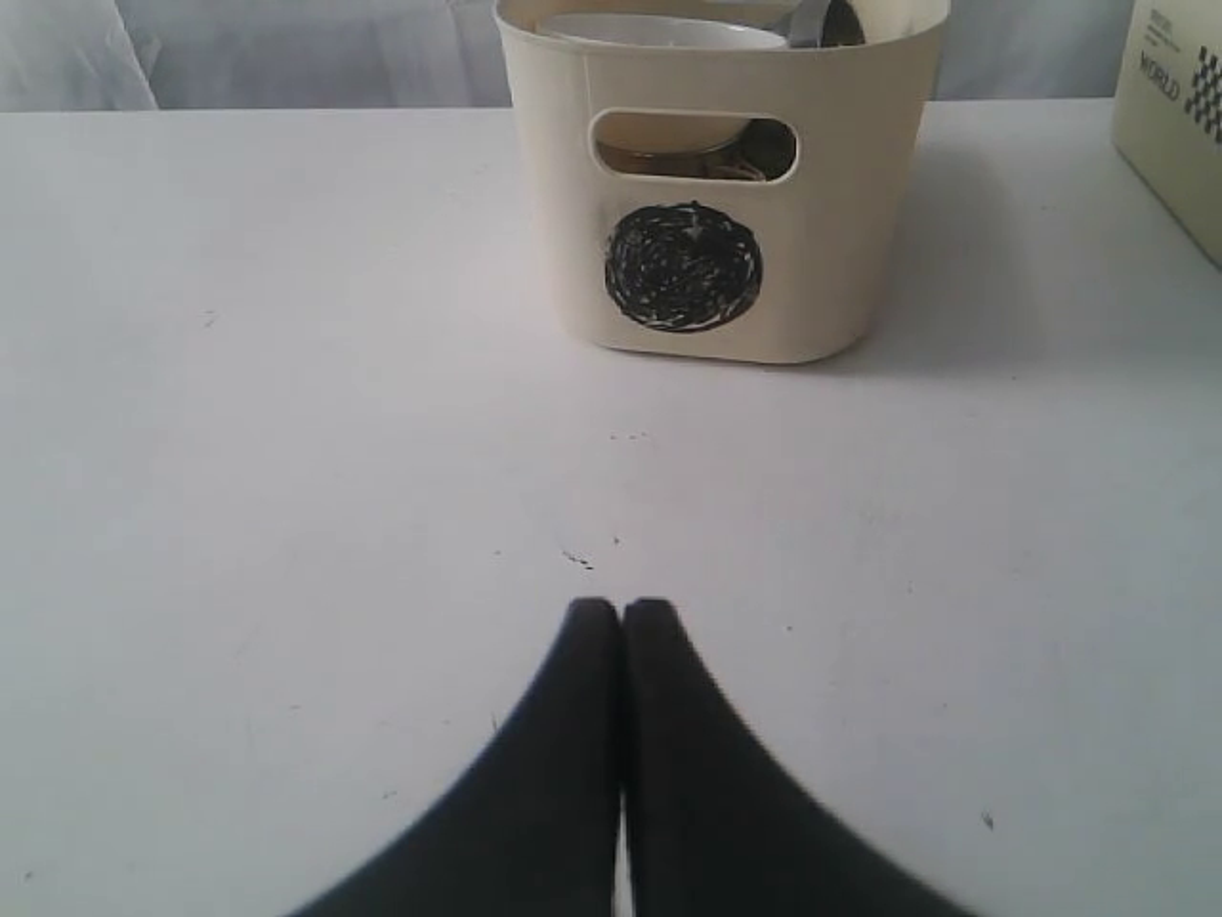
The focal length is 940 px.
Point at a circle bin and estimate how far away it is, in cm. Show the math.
Location: (757, 272)
Edge pixels: (529, 181), (905, 181)
Apparent span = 905 − 529 = 376 px
Real span ≈ 15.1 cm
Depth = focal length × real span / apparent span = 940 × 15.1 / 376 = 37.8 cm
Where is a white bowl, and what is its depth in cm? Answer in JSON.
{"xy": [655, 134], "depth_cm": 37.7}
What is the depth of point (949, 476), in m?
0.362
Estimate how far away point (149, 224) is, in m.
0.564
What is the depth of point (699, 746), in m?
0.082
